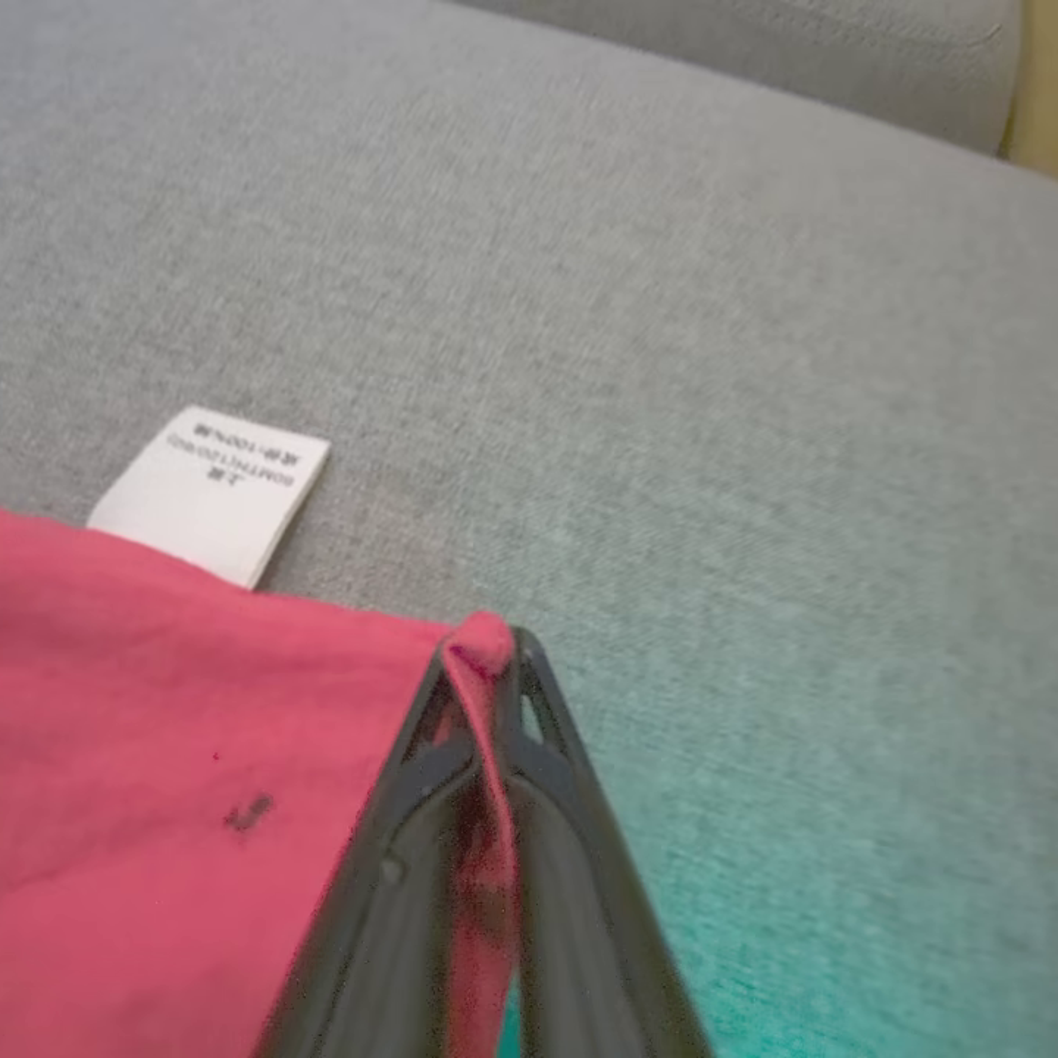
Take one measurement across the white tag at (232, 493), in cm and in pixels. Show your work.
Physical size: about 3.0 cm
Edge pixels: (136, 457), (291, 516)
Size in the image = sqrt((291 - 136)^2 + (516 - 457)^2) = 166 px
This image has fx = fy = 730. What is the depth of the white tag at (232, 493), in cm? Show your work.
Depth = focal length * physical size / size in the image = 730 * 3.0 / 166 = 13.2 cm
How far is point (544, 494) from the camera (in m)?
0.130
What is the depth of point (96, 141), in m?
0.168
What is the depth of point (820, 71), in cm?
33.1
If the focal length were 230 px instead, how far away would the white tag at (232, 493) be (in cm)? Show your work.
Depth = focal length * physical size / size in the image = 230 * 3.0 / 166 = 4.2 cm
